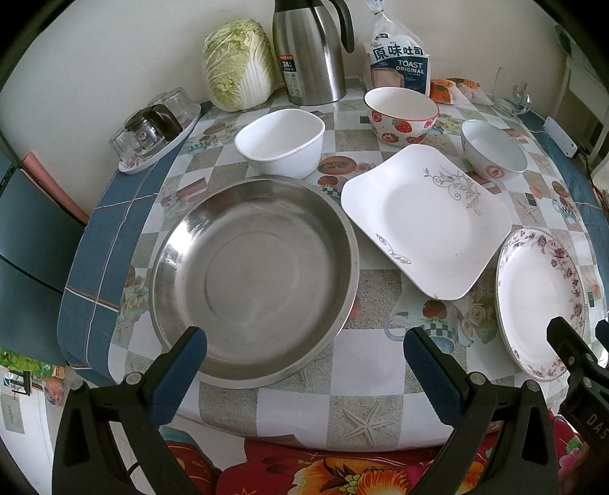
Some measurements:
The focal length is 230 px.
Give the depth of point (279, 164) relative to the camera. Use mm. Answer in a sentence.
It's about 247 millimetres away.
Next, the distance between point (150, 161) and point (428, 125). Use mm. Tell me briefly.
543 millimetres
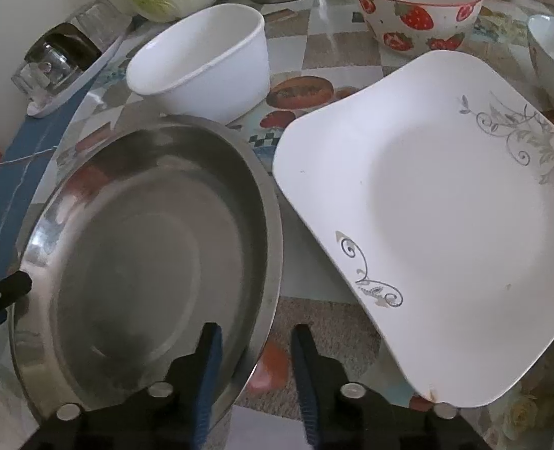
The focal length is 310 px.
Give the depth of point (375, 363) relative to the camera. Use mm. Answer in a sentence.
It's about 129 millimetres away.
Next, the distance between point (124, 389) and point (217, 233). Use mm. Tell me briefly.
115 millimetres
